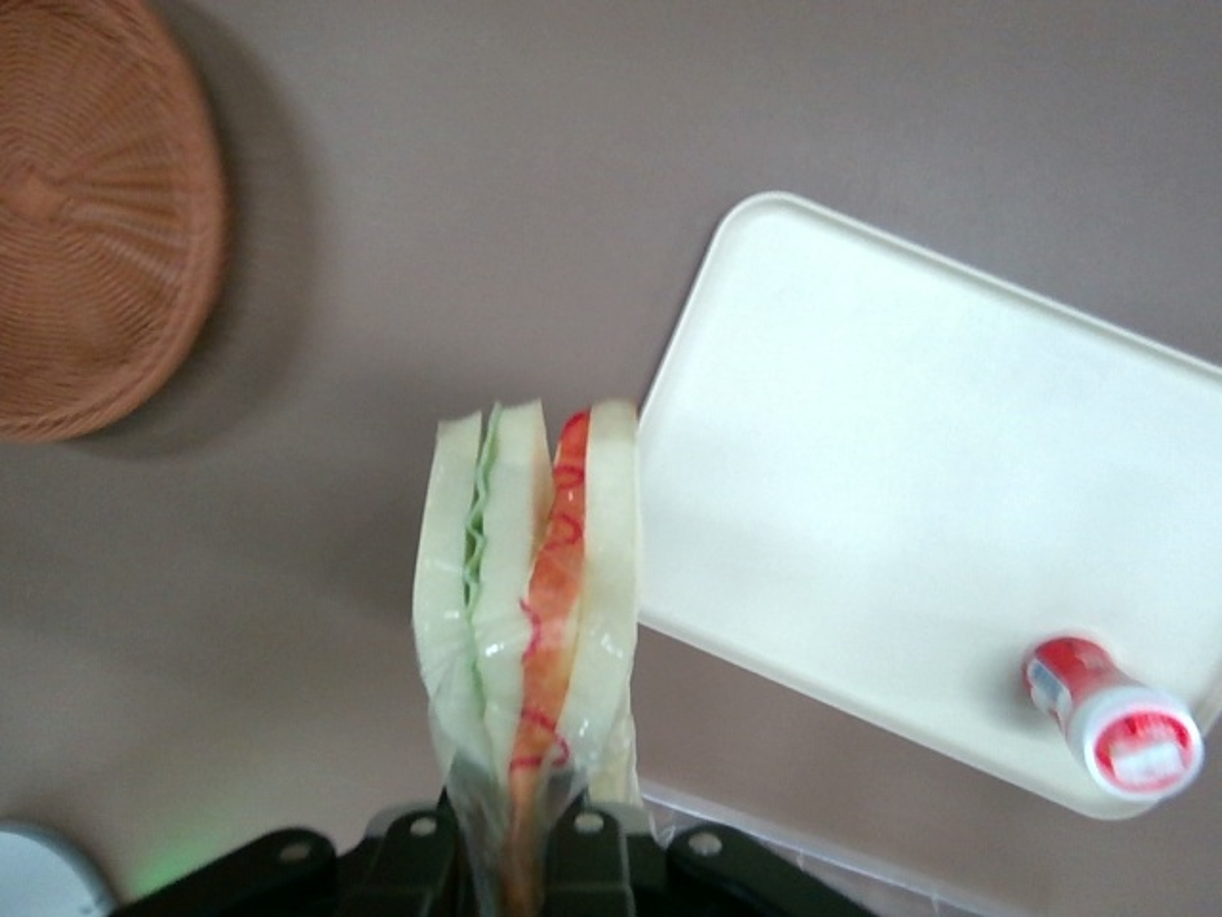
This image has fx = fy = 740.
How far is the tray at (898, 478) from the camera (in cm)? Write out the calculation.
Real size ≈ 26.6 cm
Opposite edges: (868, 720), (1038, 297)
Size in the image = √((1038 − 868)² + (720 − 297)²) = 456 px
Depth = focal length × real size / size in the image = 740 × 26.6 / 456 = 43.2 cm
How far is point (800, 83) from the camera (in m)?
0.397
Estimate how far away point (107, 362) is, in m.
0.459
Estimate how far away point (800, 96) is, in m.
0.398
